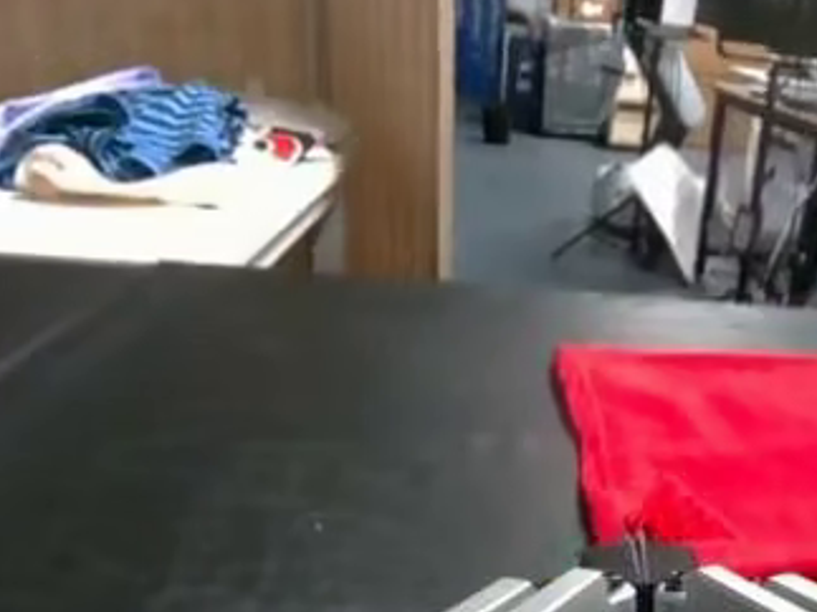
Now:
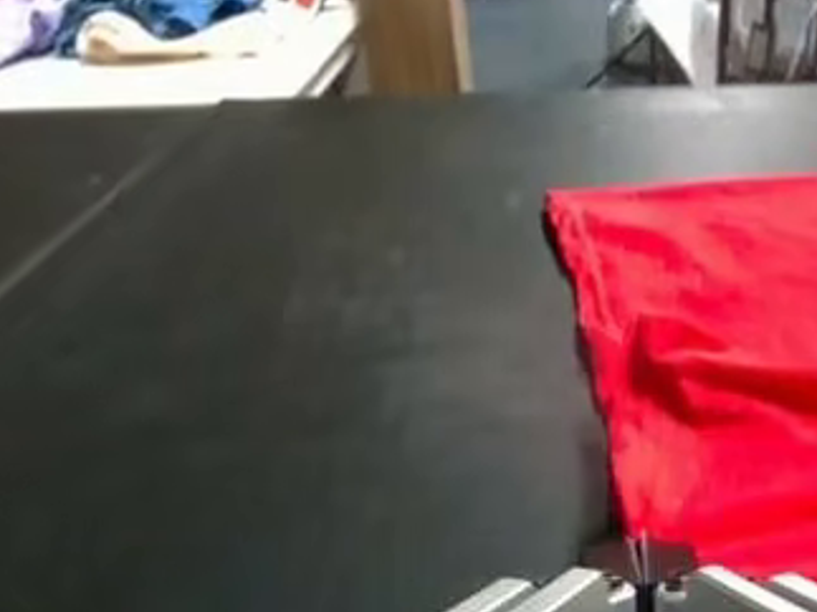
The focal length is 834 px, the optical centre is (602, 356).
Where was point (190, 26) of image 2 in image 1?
[148, 169]
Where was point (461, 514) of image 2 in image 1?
out of view
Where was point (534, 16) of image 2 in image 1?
[524, 170]
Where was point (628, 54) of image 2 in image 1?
[613, 216]
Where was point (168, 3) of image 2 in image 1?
[128, 141]
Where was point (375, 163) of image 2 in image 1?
[318, 369]
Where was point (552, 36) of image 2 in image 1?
[539, 191]
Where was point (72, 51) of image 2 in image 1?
[8, 182]
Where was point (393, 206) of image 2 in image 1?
[328, 438]
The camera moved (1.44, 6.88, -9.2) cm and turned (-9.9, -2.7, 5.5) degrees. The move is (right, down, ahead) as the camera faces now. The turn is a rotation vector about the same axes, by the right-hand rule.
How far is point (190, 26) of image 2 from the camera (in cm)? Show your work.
Match in image 1: (148, 169)
Lens distortion: small
Without the rotation = (148, 169) rotated by (9.9, 2.7, -5.5) degrees = (153, 62)
Disparity in x = 153 − 190 = -37 px
Pixels from centre = 153 − 602 = -449 px
Depth = (focal length × move right − pixels from centre × move ahead) ÷ disparity = (834 × 1.44 − (-449) × (-9.2)) ÷ (-37) = (1200.96 − 4130.8) ÷ (-37) = -2929.84 ÷ (-37) = 79.2 cm
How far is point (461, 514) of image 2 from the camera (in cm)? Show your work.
Match in image 1: out of view, so can't triangulate
Depth ≈ 26.3 cm
